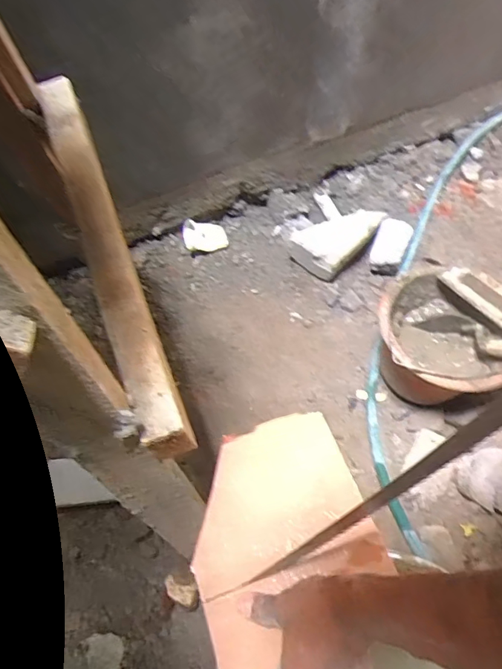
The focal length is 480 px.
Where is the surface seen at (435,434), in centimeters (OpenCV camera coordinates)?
(33.8, 18.2, 88.2)

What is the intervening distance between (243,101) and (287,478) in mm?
727

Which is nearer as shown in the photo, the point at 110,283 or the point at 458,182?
the point at 110,283

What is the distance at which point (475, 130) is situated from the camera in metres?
1.29

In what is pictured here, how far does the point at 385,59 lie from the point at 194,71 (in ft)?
1.42

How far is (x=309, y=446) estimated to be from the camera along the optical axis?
1.682ft

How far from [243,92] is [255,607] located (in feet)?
2.76

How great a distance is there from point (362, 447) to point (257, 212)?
0.61 meters

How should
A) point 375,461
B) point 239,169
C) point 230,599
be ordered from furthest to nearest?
point 239,169 → point 375,461 → point 230,599

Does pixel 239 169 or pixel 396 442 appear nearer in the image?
pixel 396 442

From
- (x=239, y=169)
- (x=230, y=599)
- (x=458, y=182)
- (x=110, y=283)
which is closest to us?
(x=230, y=599)

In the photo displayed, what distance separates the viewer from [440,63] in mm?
1099

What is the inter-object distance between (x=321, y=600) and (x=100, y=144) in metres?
0.83

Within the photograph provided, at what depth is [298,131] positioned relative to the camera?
3.419 ft

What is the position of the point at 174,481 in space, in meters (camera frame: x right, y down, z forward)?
(-0.083, 0.159, 0.520)

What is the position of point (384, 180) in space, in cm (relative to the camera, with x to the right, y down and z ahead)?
(34.1, -39.2, 122.5)

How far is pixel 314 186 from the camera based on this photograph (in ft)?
3.96

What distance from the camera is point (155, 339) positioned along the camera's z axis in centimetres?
46.6

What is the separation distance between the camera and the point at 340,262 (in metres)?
1.03

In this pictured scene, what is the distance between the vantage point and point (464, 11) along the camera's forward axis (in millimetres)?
1043

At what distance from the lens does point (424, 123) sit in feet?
3.98

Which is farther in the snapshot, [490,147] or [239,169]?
[490,147]

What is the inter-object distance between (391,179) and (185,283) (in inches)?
23.17
